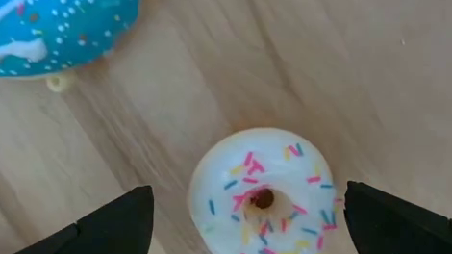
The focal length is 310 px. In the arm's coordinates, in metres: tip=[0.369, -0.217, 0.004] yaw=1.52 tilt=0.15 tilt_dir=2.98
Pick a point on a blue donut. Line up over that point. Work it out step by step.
Blue donut: at (22, 9)
Where the gripper would land: (246, 191)
Error right in the picture ≈ -0.058 m
Error up in the picture ≈ 0.056 m
Picture right, in the arm's axes = (cos(yaw), sin(yaw)) = (cos(1.52), sin(1.52)) = (0.051, 0.999)
Picture up, in the arm's axes = (-sin(yaw), cos(yaw)) = (-0.999, 0.051)
Move = error right × picture right + error up × picture up = -0.058 × (0.051, 0.999) + 0.056 × (-0.999, 0.051) = (-0.059, -0.055) m
Target = tip + move = (0.369, -0.217) + (-0.059, -0.055) = (0.310, -0.272) m
Length of the move = √((-0.059)² + (-0.055)²) = 0.081 m
Lined up before moving (within 0.02 m)? 0.081 ≥ 0.02, so no
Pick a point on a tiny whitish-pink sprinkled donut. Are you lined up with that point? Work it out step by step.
Tiny whitish-pink sprinkled donut: at (263, 205)
Where the gripper would land: (246, 191)
Error right in the picture ≈ 0.005 m
Error up in the picture ≈ -0.006 m
Picture right, in the arm's axes = (cos(yaw), sin(yaw)) = (cos(1.52), sin(1.52)) = (0.051, 0.999)
Picture up, in the arm's axes = (-sin(yaw), cos(yaw)) = (-0.999, 0.051)
Move = error right × picture right + error up × picture up = 0.005 × (0.051, 0.999) + (-0.006) × (-0.999, 0.051) = (0.006, 0.005) m
Target = tip + move = (0.369, -0.217) + (0.006, 0.005) = (0.375, -0.212) m
Length of the move = √(0.006² + 0.005²) = 0.008 m
Lined up (within 0.02 m)? 0.008 < 0.02, so yes
